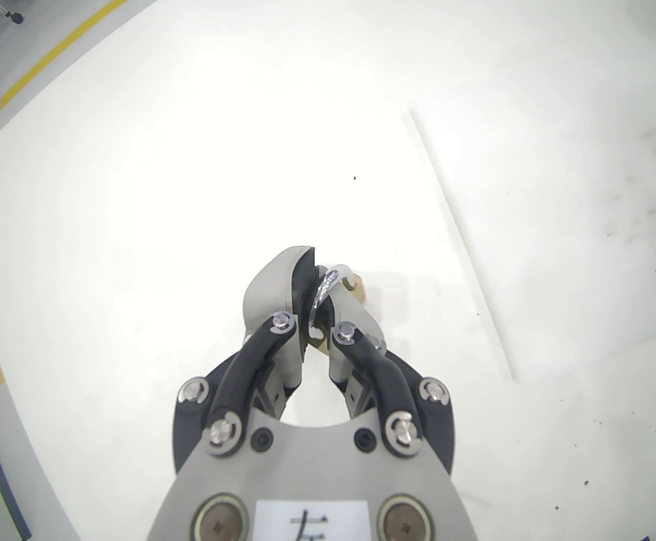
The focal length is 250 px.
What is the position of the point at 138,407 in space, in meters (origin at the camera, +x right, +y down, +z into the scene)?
(-0.139, 0.104, 0.179)

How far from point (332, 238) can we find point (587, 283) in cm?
17.2

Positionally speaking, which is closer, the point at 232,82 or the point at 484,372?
the point at 484,372

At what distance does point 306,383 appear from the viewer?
16.7cm

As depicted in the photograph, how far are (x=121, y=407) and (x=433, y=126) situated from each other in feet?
1.018

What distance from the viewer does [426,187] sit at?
16.2 centimetres

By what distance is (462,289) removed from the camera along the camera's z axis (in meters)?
0.158

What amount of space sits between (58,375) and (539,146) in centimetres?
40.6

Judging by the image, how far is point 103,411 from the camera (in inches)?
7.19

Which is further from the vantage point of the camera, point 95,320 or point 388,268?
point 95,320

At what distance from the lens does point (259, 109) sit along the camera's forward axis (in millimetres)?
177

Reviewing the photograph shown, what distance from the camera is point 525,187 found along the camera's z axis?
15.6 centimetres

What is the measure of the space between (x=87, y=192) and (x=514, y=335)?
0.336m

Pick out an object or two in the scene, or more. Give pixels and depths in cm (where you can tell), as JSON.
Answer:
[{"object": "thin sheet", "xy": [462, 247], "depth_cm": 15.9}, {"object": "brass padlock", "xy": [359, 288]}]

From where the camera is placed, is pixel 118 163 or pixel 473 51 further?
pixel 118 163

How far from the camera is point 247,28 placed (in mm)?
181

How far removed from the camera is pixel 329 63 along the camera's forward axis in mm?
172

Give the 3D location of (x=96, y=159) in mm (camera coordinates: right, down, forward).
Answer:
(-183, -92, 189)
